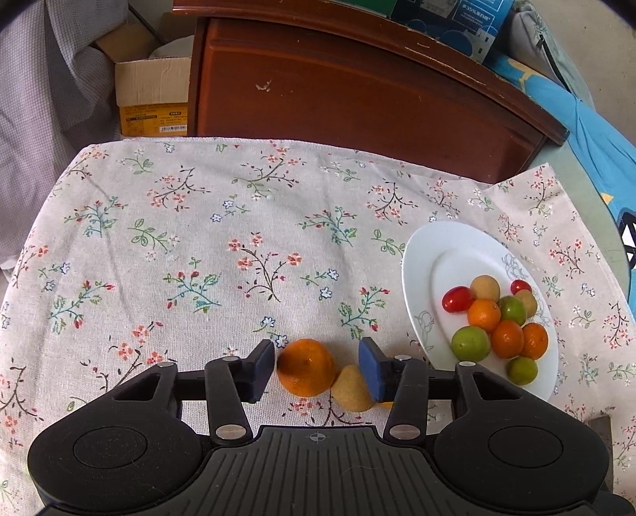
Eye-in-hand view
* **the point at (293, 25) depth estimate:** 18.8 centimetres
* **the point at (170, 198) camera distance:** 22.2 centimetres
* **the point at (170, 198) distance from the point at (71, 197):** 10.0 centimetres
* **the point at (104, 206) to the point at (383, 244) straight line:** 24.5 centimetres
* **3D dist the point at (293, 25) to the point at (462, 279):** 27.6 centimetres
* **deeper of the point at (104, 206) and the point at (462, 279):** The point at (462, 279)
